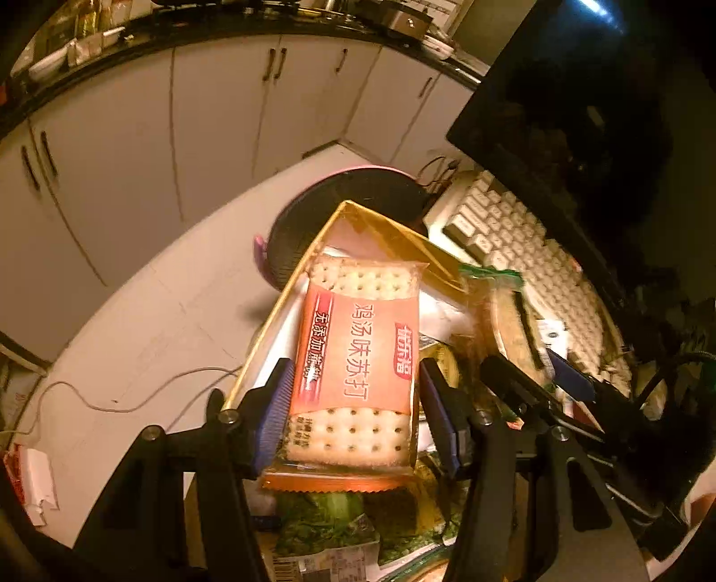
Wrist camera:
Prompt: What's the additional depth of pixel <291, 169> compared with pixel <456, 484>, in cm?
Response: 112.6 centimetres.

Prompt: What's the additional depth of pixel <383, 126> compared with pixel <136, 293>, in cm?
Response: 56.4 centimetres.

Prompt: What's the additional depth of pixel <156, 302> compared with pixel <420, 396>, in cm?
Response: 64.1 centimetres.

Prompt: Looking at this photo, what's the depth of pixel <175, 320>, in cm?
Response: 75.3 centimetres.

